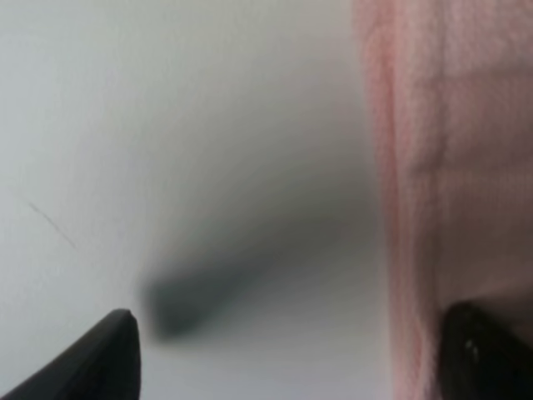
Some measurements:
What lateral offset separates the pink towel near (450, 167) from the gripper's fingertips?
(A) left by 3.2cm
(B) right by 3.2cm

B

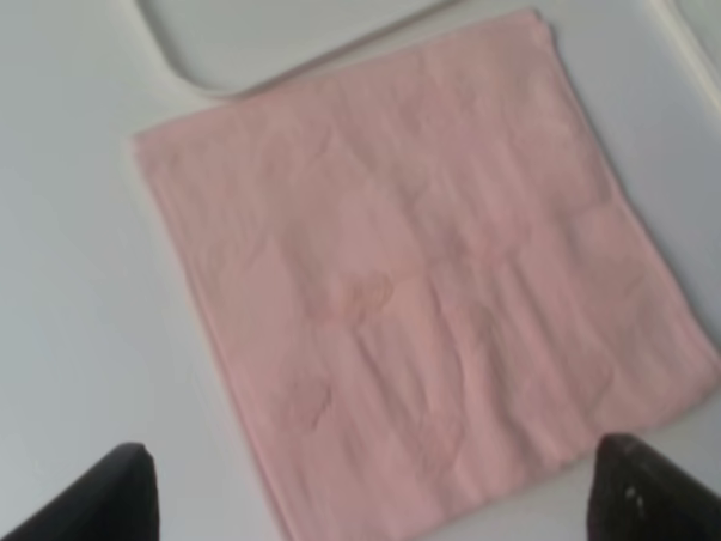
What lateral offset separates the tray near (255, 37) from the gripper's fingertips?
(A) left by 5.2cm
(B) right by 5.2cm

A

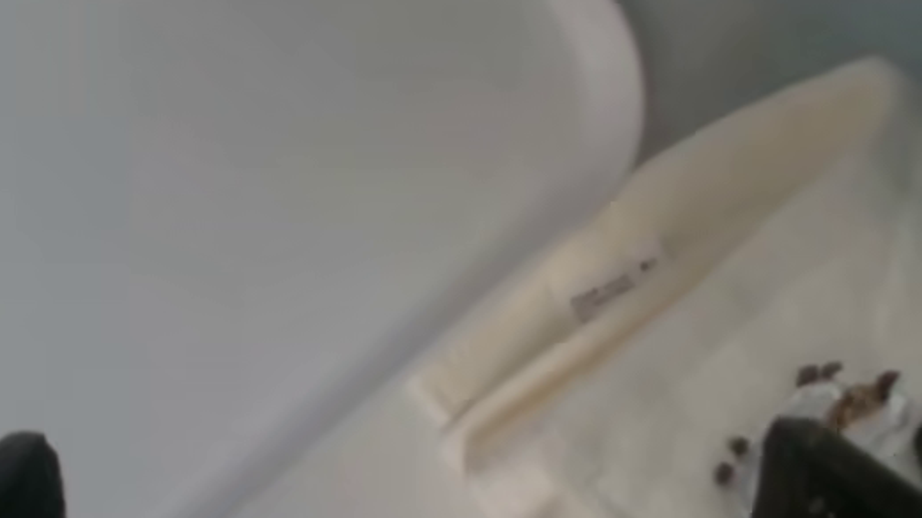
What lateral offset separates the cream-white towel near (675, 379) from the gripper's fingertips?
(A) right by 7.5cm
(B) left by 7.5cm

A

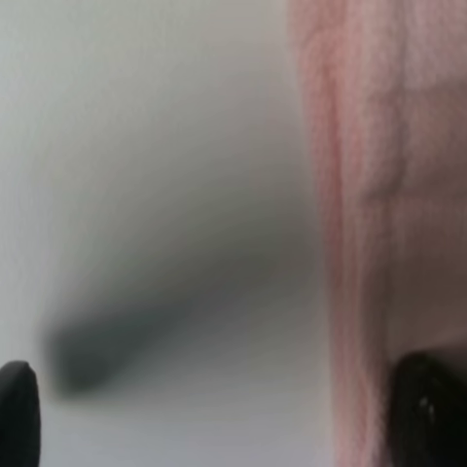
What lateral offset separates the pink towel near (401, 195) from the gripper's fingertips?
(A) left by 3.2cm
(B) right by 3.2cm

B

